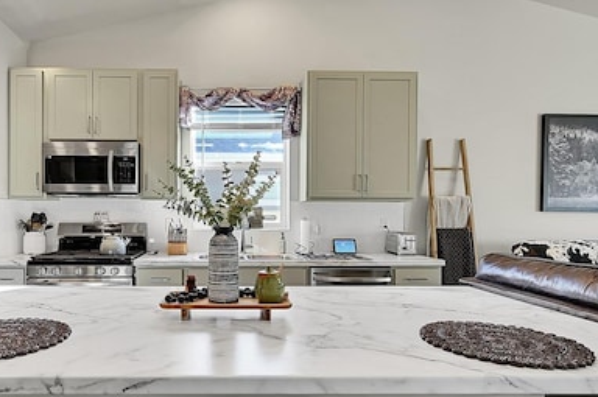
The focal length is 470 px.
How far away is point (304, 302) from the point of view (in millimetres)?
1808

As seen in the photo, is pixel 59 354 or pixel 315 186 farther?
pixel 315 186

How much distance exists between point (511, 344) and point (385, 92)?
2.95 meters

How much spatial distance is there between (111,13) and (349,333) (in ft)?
11.7

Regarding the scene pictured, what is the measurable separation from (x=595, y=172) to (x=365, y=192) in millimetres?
2257

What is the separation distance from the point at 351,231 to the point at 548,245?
5.31 feet

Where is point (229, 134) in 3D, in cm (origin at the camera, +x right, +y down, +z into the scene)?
(-64, -58, 426)

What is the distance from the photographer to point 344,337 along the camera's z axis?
1332 millimetres

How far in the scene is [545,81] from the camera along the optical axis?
15.5ft

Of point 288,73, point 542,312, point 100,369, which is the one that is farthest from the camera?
point 288,73

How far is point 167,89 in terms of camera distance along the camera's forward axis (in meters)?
3.72

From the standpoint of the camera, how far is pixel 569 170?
15.4ft

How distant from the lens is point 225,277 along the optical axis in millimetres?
1531

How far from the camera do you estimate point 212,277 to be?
1.53 metres

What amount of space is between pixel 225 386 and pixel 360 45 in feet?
12.9

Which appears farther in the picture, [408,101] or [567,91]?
[567,91]

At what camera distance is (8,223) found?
3.54m

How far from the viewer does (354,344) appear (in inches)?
49.4

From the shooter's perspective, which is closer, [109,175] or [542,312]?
[542,312]

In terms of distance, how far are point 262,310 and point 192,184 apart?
0.48 m

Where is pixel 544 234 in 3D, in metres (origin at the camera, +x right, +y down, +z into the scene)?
(2.18, 0.34, 4.65)

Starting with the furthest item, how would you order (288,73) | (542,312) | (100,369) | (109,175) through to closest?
(288,73), (109,175), (542,312), (100,369)

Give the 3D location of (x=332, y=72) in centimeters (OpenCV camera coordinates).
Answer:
(24, -100, 390)
